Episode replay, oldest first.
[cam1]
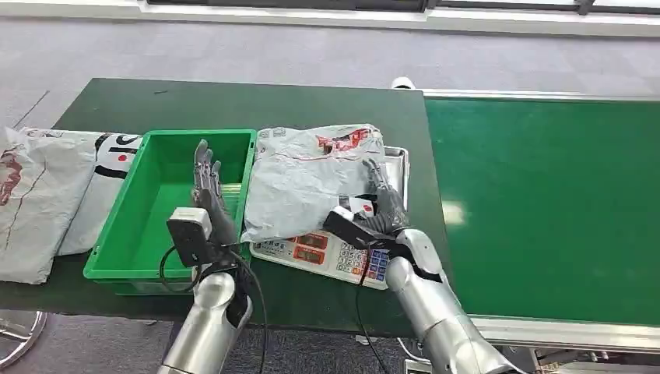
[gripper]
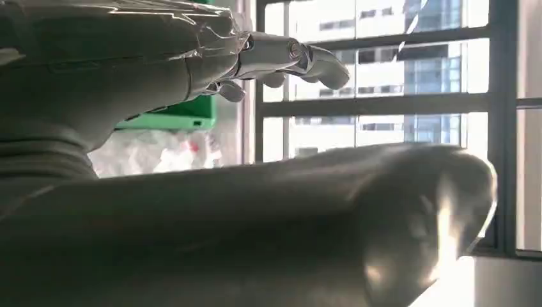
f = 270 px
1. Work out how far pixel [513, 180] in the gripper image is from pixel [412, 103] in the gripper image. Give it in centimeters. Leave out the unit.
103
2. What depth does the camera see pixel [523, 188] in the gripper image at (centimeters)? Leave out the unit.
222
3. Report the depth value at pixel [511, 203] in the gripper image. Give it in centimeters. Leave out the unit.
226
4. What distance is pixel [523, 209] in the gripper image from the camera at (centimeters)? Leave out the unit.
222
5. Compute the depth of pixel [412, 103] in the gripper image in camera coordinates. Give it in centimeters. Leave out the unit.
254
